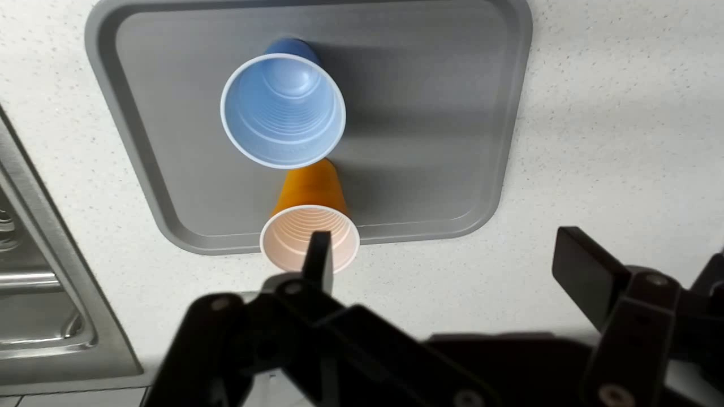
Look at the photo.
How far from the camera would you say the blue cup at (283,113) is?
39.3 cm

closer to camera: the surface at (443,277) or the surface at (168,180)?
the surface at (168,180)

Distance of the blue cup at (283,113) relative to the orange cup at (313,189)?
7.8 cm

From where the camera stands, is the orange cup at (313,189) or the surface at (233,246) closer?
the orange cup at (313,189)

